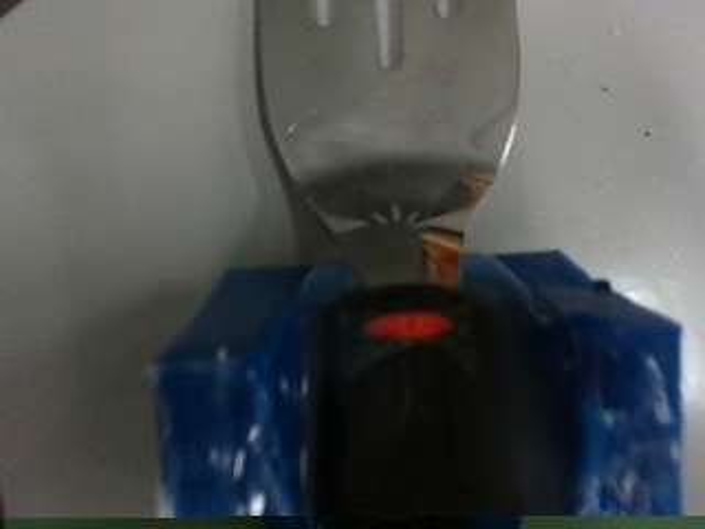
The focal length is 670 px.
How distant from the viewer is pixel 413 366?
7.0 centimetres

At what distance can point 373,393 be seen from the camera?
70mm

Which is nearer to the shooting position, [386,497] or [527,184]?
[386,497]

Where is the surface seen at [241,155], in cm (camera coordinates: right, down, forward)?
(-2.1, -1.8, 11.4)

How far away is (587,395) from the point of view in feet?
0.203

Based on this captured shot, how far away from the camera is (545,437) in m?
0.065

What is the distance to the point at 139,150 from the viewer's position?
11.4 centimetres

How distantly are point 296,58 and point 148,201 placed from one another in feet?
0.112

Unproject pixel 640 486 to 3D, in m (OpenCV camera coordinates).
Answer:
(0.025, 0.020, 0.062)

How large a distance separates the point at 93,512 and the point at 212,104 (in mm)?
69

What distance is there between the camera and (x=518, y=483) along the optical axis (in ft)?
0.208

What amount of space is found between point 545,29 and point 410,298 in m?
0.064

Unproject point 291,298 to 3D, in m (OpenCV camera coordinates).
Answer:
(-0.009, 0.004, 0.081)

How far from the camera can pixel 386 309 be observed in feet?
0.248

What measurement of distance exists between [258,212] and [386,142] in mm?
24

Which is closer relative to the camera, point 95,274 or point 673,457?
point 673,457

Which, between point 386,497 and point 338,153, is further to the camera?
point 338,153

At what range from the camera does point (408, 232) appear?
10.1cm

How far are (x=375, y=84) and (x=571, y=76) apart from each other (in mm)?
34

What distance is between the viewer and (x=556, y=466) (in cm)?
6.4
